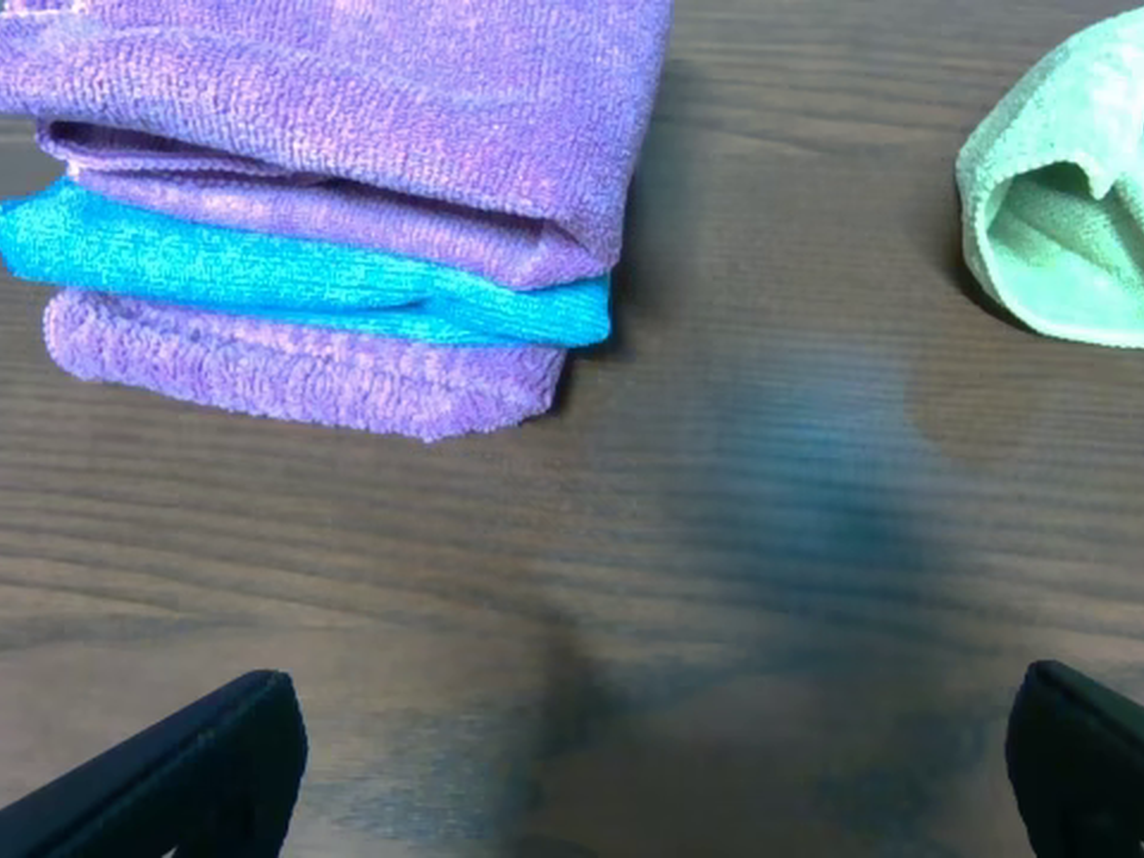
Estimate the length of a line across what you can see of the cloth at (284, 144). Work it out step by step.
Real span ≈ 14.2 cm
Edge pixels: (44, 144), (639, 144)
Apparent span = 639 - 44 = 595 px
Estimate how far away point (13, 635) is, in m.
0.194
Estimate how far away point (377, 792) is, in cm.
17.4
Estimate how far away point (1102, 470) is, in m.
0.211
